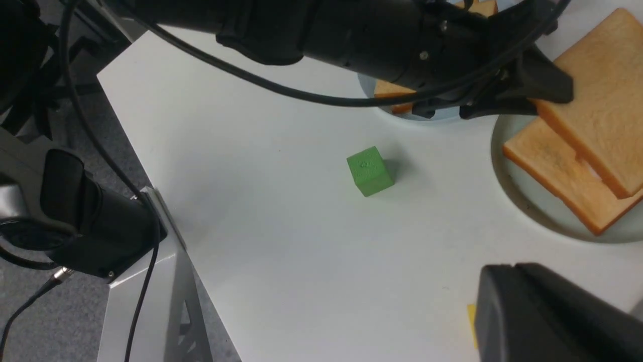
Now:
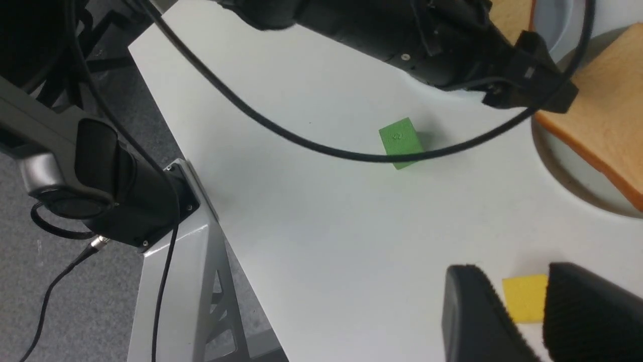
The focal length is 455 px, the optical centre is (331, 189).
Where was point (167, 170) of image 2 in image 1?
[134, 199]
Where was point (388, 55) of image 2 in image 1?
moved
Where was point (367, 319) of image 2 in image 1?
[336, 347]
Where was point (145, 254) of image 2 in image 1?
[111, 285]
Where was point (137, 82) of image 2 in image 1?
[108, 108]
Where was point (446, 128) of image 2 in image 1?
[412, 157]
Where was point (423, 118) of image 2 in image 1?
[390, 147]
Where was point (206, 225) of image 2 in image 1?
[173, 254]
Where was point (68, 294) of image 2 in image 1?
[31, 326]
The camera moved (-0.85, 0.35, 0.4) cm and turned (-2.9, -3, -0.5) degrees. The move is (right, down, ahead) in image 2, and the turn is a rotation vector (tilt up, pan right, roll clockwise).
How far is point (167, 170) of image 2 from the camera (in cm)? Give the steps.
In image 1: (134, 199)
Lens distortion: small
With the camera's turn undone = (134, 199) rotated by (2.9, 3, 0.5) degrees = (162, 174)
Shift in x = 162 - 167 = -5 px, too small to triangulate
Estimated depth ≈ 62.6 cm
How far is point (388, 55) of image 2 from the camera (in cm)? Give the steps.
In image 1: it moved, so can't triangulate
Estimated depth ≈ 32.6 cm
